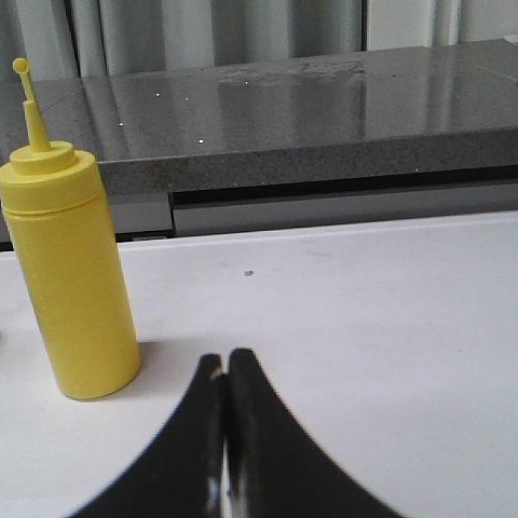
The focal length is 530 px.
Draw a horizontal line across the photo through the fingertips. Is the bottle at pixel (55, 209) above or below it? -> Above.
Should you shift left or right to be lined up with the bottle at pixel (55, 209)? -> Left.
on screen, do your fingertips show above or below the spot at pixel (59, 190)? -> Below.
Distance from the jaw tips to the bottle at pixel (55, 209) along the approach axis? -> Around 19.7cm.
